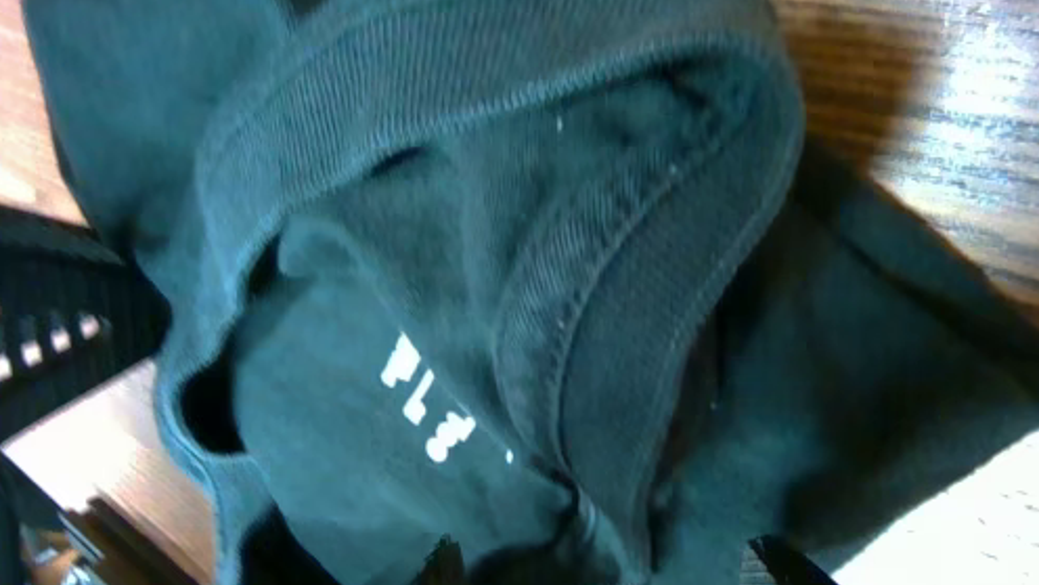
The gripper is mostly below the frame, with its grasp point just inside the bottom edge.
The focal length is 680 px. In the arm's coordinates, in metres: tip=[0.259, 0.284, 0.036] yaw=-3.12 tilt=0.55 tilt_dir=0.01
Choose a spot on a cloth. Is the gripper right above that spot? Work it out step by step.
Cloth: at (788, 376)
Where the gripper would land: (662, 494)
Offset right in the image ≈ 0.015 m
Offset up in the image ≈ 0.023 m
Image right, in the arm's axes = (cos(yaw), sin(yaw)) = (cos(-3.12), sin(-3.12)) = (-1.000, -0.022)
Image up, in the arm's axes = (-sin(yaw), cos(yaw)) = (0.022, -1.000)
Move = offset right × image right + offset up × image up = 0.015 × (-1.000, -0.022) + 0.023 × (0.022, -1.000) = (-0.014, -0.023) m
Target = tip + move = (0.259, 0.284) + (-0.014, -0.023) = (0.245, 0.261) m
Distance to move = √((-0.014)² + (-0.023)²) = 0.027 m
Lined up (within 0.02 m)? 0.027 ≥ 0.02, so no
